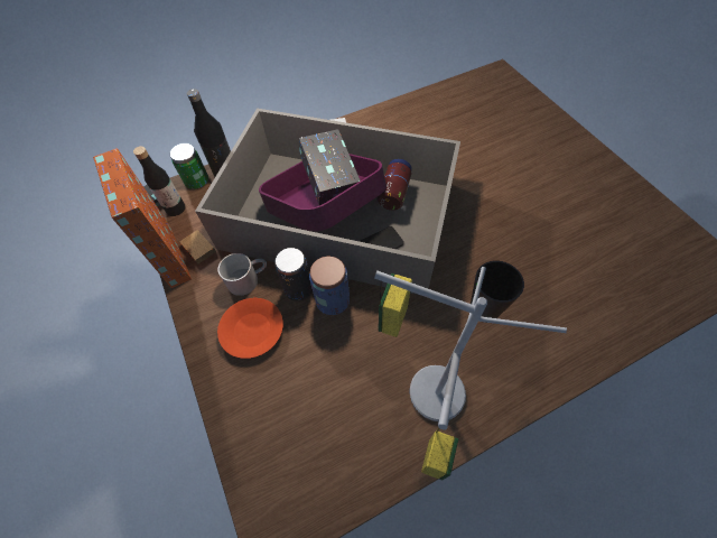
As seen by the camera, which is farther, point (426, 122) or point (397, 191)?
point (426, 122)

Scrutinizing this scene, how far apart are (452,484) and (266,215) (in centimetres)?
121.4

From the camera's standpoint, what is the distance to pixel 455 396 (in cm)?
94.2

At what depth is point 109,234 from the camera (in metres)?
2.260

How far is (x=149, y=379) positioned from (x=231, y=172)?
116.5cm

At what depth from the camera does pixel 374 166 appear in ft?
3.761

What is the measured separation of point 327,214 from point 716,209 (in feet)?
7.658

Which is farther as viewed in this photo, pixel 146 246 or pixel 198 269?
pixel 198 269

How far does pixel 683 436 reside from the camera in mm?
1659

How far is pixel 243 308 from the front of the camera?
3.522 ft

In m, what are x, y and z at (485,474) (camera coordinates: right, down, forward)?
(0.487, 0.788, 1.608)

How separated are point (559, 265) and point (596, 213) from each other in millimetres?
228

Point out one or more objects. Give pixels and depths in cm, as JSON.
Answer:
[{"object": "mug", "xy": [236, 270], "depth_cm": 114.3}, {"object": "box", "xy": [197, 247], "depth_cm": 116.6}, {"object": "sponge", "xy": [439, 455], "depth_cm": 67.2}, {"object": "jar", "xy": [294, 274], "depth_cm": 98.0}]

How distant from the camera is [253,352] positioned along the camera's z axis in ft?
3.308

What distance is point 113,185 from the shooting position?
91.2 cm

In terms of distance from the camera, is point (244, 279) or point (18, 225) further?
point (18, 225)

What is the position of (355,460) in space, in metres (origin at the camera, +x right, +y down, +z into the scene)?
(-0.006, 0.406, 0.892)

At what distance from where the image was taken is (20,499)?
5.278 feet
